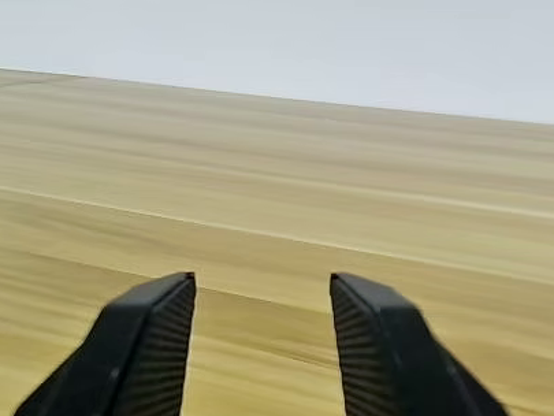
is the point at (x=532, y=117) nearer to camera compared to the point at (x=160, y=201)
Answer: no
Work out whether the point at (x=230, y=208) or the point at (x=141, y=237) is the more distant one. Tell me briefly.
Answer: The point at (x=230, y=208) is more distant.
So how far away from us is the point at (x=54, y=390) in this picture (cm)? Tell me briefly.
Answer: 5.6 centimeters, roughly.
